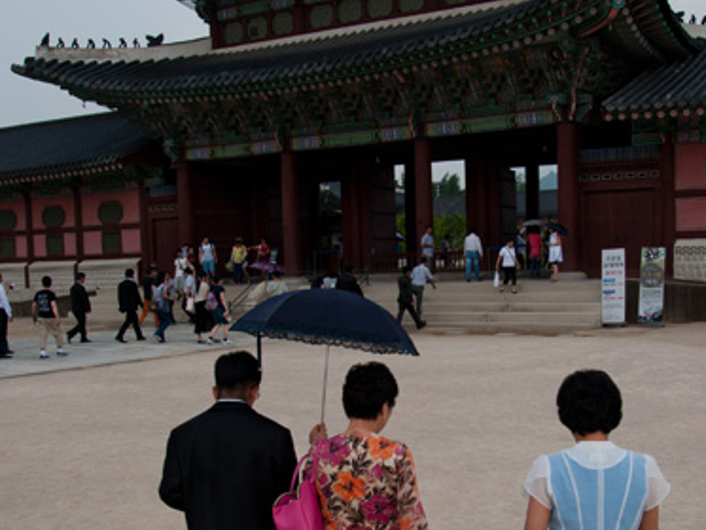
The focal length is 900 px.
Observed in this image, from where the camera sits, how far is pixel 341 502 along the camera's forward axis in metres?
2.84

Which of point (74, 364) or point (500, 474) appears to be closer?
point (500, 474)

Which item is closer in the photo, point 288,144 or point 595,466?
point 595,466

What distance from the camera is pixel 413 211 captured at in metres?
24.8

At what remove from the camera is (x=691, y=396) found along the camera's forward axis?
32.6 feet

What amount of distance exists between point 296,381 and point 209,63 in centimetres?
1580

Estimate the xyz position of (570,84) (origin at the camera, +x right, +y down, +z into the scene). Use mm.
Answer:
(4786, -3943, 20227)

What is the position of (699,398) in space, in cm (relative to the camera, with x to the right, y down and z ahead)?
(379, 147, 980)

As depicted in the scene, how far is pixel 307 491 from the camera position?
2875 mm

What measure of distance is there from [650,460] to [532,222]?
21.1m

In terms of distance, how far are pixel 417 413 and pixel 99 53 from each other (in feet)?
69.6

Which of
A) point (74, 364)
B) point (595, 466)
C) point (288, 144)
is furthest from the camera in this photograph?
point (288, 144)

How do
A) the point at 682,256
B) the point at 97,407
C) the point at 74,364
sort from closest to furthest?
the point at 97,407 → the point at 74,364 → the point at 682,256

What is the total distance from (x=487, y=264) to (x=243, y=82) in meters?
8.08

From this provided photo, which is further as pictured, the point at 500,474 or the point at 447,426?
the point at 447,426

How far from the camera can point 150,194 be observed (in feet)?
90.1

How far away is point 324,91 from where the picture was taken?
22.9 m

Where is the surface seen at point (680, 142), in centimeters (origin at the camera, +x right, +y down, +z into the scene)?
(725, -267, 2027)

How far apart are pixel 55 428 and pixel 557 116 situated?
48.3 ft

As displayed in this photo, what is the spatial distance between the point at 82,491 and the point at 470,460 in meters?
3.05

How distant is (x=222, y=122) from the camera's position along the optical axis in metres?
25.1

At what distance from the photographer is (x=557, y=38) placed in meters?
19.1

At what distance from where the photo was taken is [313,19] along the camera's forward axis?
24.8 meters
